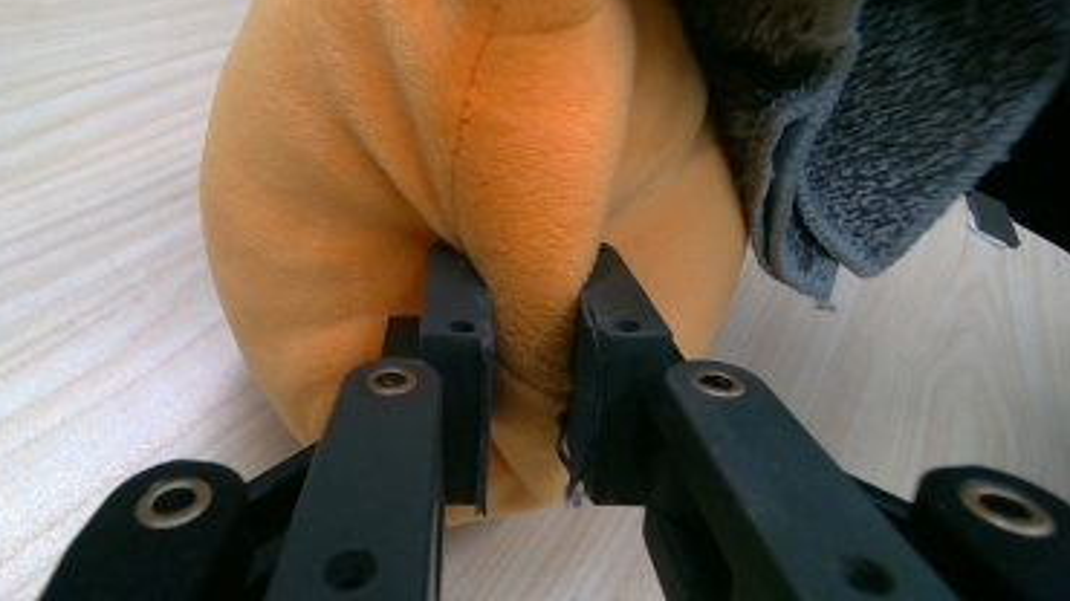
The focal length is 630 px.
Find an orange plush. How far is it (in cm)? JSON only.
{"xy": [461, 99], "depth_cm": 7.7}
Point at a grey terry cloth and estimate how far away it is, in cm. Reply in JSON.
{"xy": [883, 30], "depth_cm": 11.9}
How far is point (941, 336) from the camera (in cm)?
25.6
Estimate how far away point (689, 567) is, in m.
0.065
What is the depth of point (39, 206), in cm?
18.1
